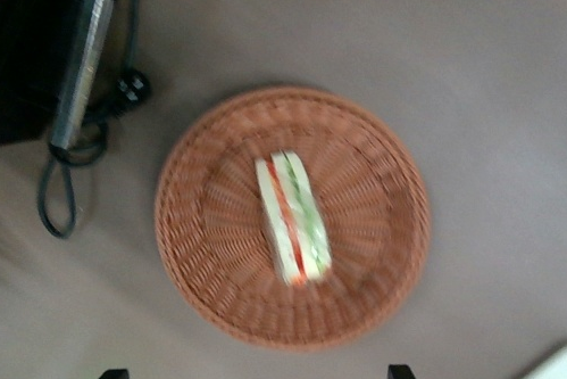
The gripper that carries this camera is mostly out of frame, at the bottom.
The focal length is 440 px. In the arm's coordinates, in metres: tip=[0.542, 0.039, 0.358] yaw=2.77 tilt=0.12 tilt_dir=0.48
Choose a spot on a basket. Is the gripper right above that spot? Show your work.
Basket: at (367, 186)
Going straight down, the gripper lands at: (329, 192)
Offset right in the image ≈ 0.042 m
Offset up in the image ≈ 0.007 m
Image right, in the arm's axes = (cos(yaw), sin(yaw)) = (cos(2.77), sin(2.77)) = (-0.932, 0.363)
Image up, in the arm's axes = (-sin(yaw), cos(yaw)) = (-0.363, -0.932)
Move = offset right * image right + offset up * image up = 0.042 * (-0.932, 0.363) + 0.007 * (-0.363, -0.932) = (-0.042, 0.009) m
Goal = tip + move = (0.542, 0.039) + (-0.042, 0.009) = (0.500, 0.048) m
Distance to move = sqrt((-0.042)^2 + 0.009^2) = 0.043 m
Lined up (within 0.02 m)? 0.043 >= 0.02, so no
